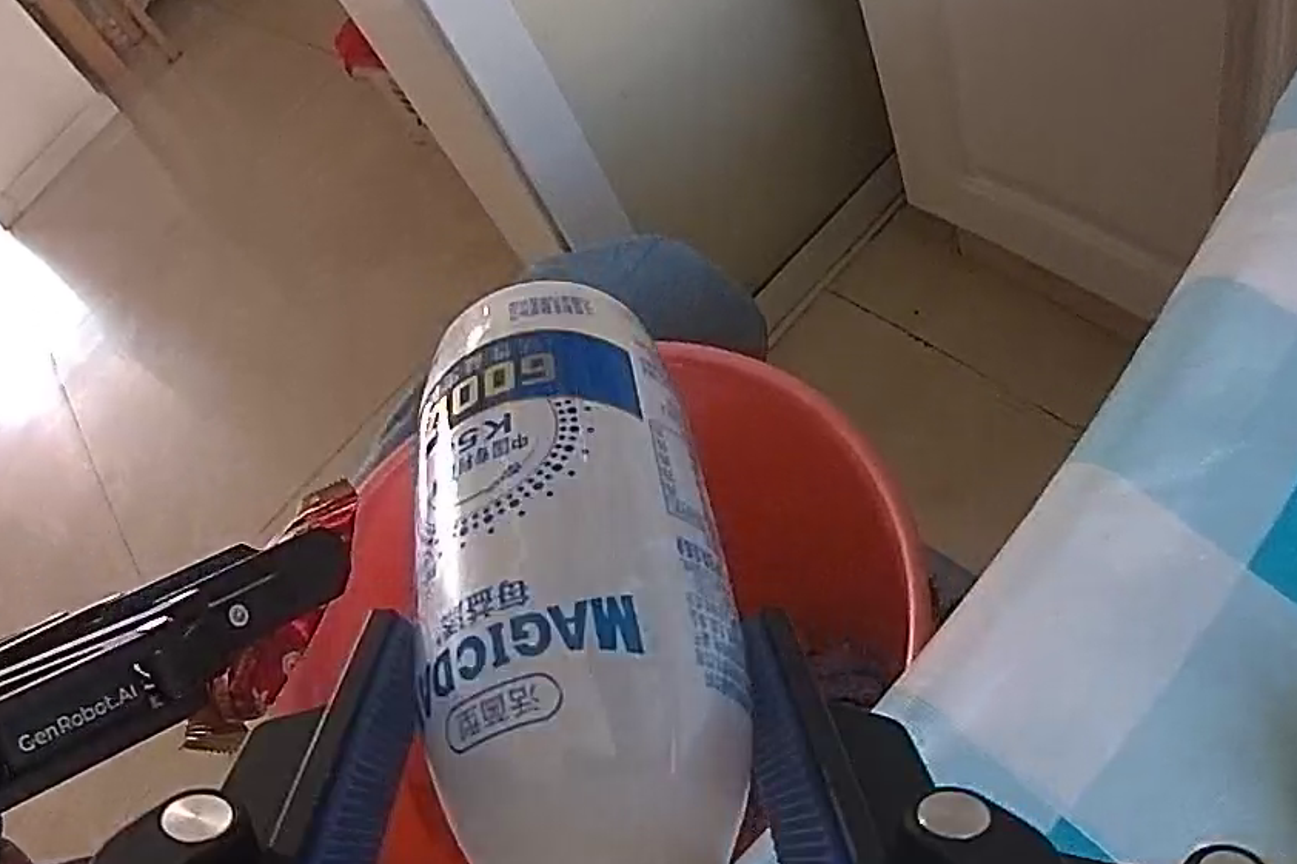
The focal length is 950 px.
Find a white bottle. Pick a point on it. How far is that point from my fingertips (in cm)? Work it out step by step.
Where the fingertips would meet: pixel (599, 658), depth ≈ 12.9 cm
White bottle: pixel (587, 729), depth ≈ 9.4 cm
Forward = object depth - fingertip depth = 9.4 - 12.9 = -3.5 cm
Right of the fingertips ≈ -0.1 cm
Down from the fingertips ≈ -0.2 cm
Total distance = sqrt(forward^2 + right^2 + down^2) = sqrt((-3.5)^2 + (-0.1)^2 + (-0.2)^2) = 3.5 cm
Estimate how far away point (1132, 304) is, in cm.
68.4
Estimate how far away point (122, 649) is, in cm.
16.0
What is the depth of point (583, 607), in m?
0.102
